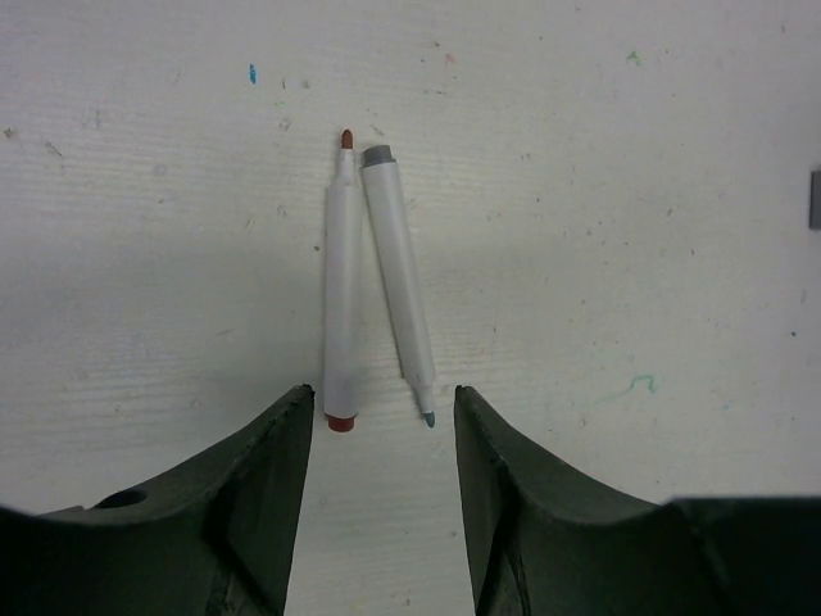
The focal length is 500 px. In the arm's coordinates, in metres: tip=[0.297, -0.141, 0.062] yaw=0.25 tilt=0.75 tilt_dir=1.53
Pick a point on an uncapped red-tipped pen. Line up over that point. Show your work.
Uncapped red-tipped pen: pixel (341, 295)
Spot straight below the gripper: (361, 357)
Error right in the image ~ -0.008 m
Error up in the image ~ 0.025 m
Image right, in the arm's axes = (cos(yaw), sin(yaw)) = (cos(0.25), sin(0.25)) = (0.969, 0.247)
Image up, in the arm's axes = (-sin(yaw), cos(yaw)) = (-0.247, 0.969)
Move = error right * image right + error up * image up = -0.008 * (0.969, 0.247) + 0.025 * (-0.247, 0.969) = (-0.014, 0.022) m
New position = tip + move = (0.297, -0.141) + (-0.014, 0.022) = (0.283, -0.119) m
Length of the move = sqrt((-0.014)**2 + 0.022**2) = 0.026 m
Lined up before moving (within 0.02 m)? 0.026 >= 0.02, so no
